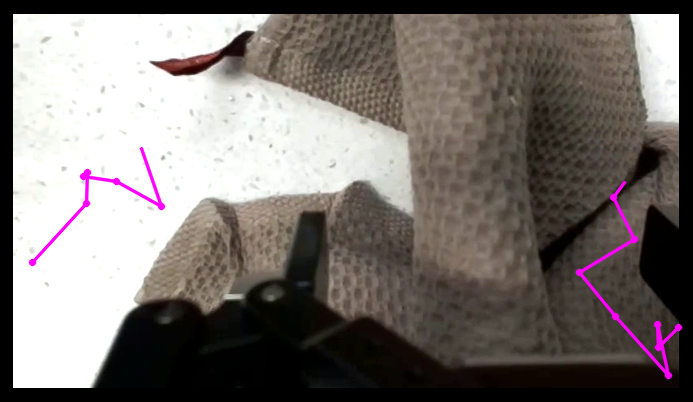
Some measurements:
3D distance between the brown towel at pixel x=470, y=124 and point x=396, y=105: 9.8 centimetres
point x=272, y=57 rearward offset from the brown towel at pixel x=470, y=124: 8.8 centimetres
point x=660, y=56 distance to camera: 23.8 centimetres
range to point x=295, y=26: 22.9 centimetres
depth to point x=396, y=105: 24.3 centimetres
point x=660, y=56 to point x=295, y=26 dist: 15.4 centimetres
